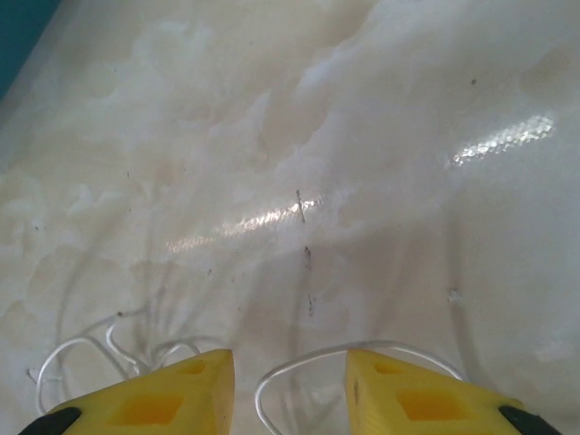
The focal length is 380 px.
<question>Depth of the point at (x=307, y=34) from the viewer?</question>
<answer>10.1cm.</answer>
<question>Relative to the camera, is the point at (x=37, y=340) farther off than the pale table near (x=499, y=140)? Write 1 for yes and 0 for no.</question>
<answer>1</answer>
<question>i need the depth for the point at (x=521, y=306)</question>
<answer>9.7cm.</answer>
